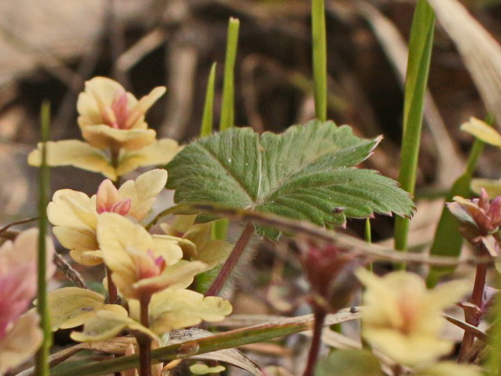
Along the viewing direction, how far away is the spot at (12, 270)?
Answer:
135 mm
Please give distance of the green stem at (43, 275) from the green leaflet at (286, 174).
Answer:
70 mm
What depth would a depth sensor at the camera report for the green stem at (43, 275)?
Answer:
132 mm
